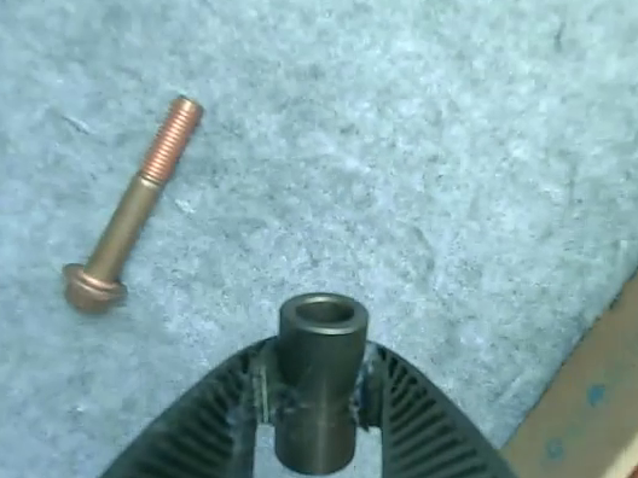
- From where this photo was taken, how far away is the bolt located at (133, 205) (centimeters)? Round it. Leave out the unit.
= 18
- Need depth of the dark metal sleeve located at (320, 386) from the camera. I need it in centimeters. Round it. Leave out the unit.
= 11
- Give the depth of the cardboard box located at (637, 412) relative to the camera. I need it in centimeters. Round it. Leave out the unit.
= 15
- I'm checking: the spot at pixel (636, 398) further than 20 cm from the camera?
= No.
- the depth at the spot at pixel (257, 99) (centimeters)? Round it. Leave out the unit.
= 18
